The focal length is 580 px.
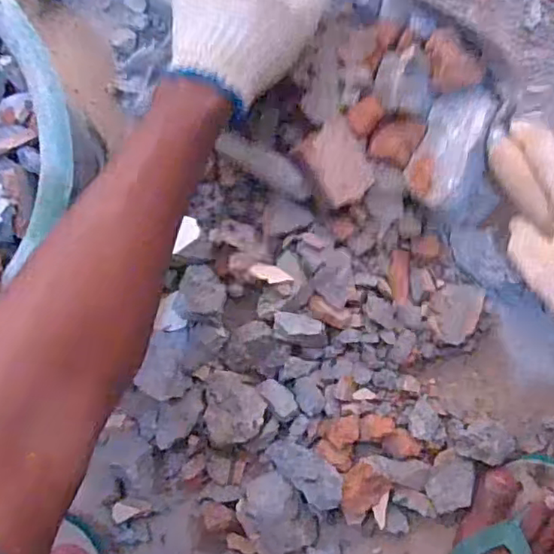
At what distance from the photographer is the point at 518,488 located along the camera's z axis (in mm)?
469

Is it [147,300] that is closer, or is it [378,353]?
[147,300]

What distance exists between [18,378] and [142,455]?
278 millimetres

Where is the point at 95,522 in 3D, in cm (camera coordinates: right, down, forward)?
(-16.3, 22.6, 55.5)

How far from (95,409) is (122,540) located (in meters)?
0.303

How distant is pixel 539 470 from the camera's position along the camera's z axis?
1.508ft

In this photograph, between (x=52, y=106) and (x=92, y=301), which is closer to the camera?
(x=92, y=301)

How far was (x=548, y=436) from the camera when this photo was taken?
18.79 inches

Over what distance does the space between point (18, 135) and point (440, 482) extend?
1.358ft

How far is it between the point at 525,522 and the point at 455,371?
0.438 ft

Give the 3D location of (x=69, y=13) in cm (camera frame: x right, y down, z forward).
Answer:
(-18.3, -23.5, 54.8)

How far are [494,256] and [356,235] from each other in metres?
0.115

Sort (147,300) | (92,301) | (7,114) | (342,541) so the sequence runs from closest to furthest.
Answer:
(92,301) < (147,300) < (7,114) < (342,541)

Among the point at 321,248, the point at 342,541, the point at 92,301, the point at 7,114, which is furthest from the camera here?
the point at 342,541

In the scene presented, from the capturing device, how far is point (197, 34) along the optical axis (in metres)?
0.407

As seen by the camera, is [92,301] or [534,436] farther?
[534,436]

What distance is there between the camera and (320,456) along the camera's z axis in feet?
1.618

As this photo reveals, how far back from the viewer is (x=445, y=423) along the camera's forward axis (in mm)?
492

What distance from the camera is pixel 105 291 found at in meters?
0.324

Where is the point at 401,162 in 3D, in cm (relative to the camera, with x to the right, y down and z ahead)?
(10.1, -9.1, 46.0)

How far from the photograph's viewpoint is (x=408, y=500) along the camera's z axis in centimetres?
48.6

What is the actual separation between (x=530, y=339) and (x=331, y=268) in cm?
18.2

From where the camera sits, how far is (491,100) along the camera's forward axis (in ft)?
1.378
